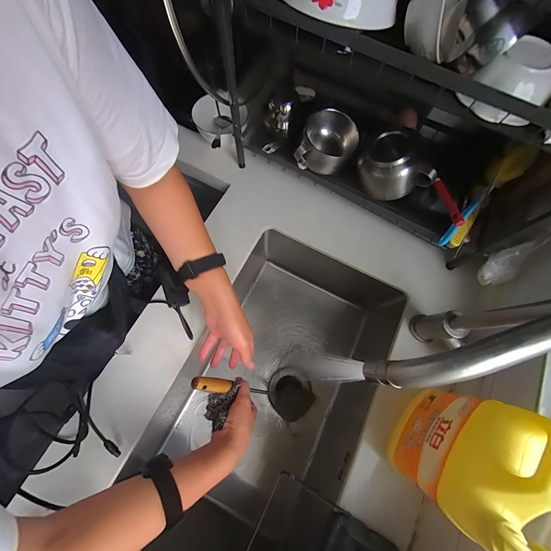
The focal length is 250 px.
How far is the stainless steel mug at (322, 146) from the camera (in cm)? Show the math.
Opposite edges: (340, 111), (316, 173)
Physical size ≈ 13.4 cm
Apparent size = √((340 − 316)² + (173 − 111)²) = 66 px
Depth = focal length × physical size ÷ apparent size = 250 × 13.4 ÷ 66 = 50.8 cm
